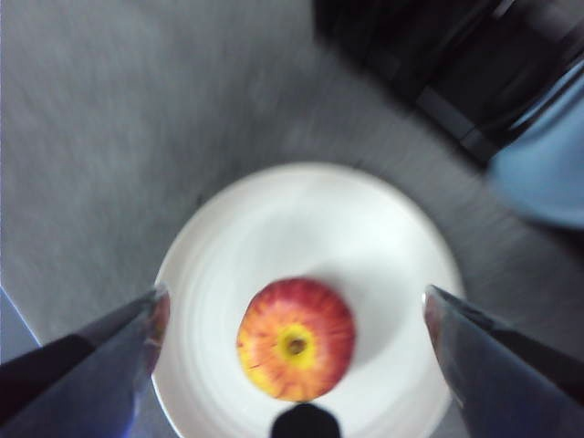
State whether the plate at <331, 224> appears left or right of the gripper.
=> The answer is right.
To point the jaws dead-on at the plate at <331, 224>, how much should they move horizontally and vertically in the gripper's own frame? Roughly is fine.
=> You'd move 0.02 metres to the right and 0.04 metres down.
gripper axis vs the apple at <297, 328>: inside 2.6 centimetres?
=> No.
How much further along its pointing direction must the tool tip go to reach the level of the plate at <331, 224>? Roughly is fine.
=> 0.15 metres along the approach axis.
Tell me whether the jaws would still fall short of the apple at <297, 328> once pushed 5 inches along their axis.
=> No.
